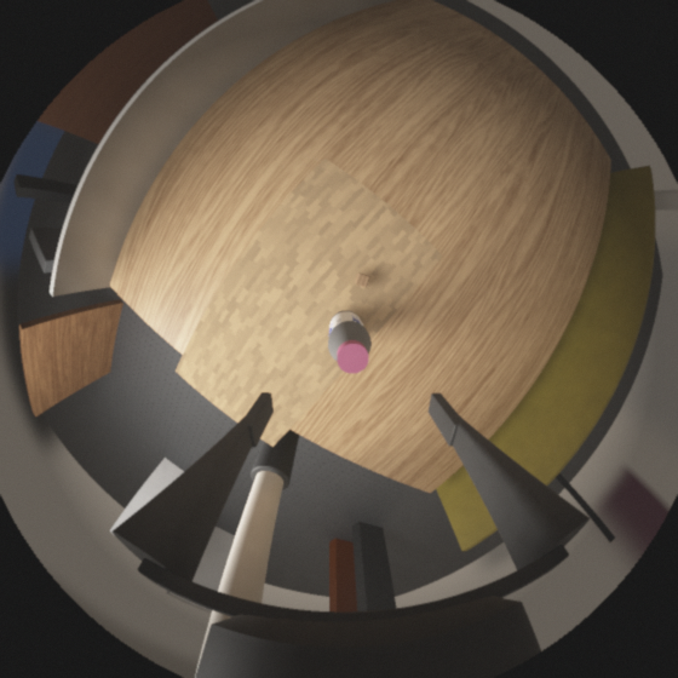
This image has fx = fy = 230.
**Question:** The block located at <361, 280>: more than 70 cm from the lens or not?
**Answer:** no

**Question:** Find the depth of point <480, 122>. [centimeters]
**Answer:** 26.5

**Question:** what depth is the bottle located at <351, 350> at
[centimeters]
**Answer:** 21.4

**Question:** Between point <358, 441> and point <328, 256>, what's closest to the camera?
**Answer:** point <328, 256>

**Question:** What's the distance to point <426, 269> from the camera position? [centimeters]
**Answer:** 34.9

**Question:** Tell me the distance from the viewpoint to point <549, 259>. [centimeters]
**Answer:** 33.9

